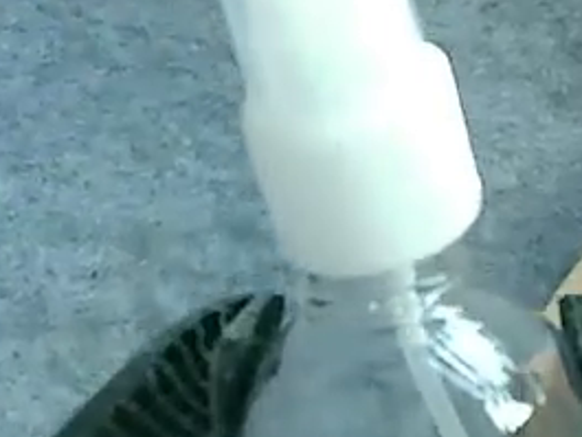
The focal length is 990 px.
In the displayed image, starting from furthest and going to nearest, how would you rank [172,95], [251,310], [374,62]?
1. [172,95]
2. [251,310]
3. [374,62]

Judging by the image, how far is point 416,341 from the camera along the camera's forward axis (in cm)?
10.5

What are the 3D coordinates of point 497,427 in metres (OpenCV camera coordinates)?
(0.022, 0.022, 0.107)

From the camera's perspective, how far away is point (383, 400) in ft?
0.348

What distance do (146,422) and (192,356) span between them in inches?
0.46

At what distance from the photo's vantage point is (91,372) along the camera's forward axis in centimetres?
25.9

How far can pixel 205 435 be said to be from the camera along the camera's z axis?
10.1 centimetres

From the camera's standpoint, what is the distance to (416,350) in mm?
105

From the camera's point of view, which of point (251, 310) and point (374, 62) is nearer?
point (374, 62)

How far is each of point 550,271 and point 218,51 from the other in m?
0.131

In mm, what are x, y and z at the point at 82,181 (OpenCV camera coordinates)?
(-59, -11, 297)

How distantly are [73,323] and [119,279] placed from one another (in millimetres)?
16

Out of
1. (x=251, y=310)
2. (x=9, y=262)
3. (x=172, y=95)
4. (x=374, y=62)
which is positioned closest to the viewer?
(x=374, y=62)

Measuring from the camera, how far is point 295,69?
94mm

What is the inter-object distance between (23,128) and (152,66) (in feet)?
0.139

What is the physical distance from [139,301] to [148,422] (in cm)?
17.4

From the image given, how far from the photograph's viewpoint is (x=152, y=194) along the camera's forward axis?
11.44 inches

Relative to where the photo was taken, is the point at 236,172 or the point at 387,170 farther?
the point at 236,172

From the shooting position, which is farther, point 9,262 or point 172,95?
point 172,95

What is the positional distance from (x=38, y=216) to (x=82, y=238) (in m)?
0.016

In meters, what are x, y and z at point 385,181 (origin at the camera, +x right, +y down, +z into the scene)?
(0.009, -0.004, 0.098)

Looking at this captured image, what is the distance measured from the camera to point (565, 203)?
10.61 inches

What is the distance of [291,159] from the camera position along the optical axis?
0.323 feet
